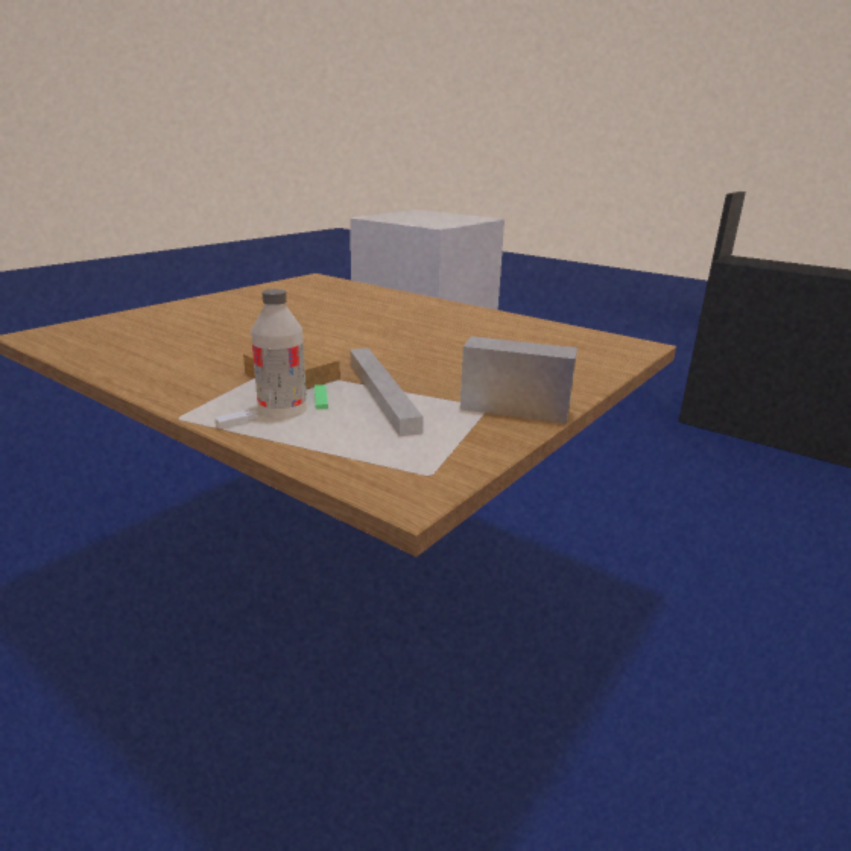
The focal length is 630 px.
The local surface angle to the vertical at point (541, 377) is 0°.
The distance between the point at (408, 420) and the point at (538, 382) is 18.3 cm.
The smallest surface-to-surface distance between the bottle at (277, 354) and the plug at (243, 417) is 0.9 cm.
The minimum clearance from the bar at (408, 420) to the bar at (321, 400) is 5.9 cm.
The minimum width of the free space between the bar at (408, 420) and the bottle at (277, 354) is 9.7 cm.
